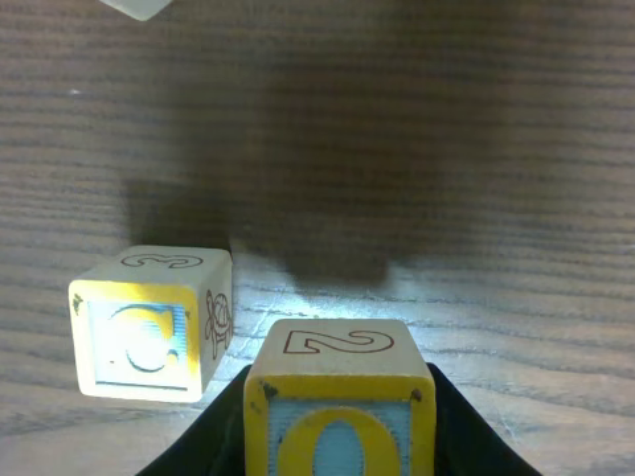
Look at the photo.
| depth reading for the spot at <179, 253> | 118 mm |
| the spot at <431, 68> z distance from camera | 110 mm |
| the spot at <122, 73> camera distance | 115 mm |
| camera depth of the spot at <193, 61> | 113 mm |
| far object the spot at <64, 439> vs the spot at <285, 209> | The spot at <64, 439> |
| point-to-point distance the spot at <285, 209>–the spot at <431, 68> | 54 mm |
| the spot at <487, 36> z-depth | 107 mm |
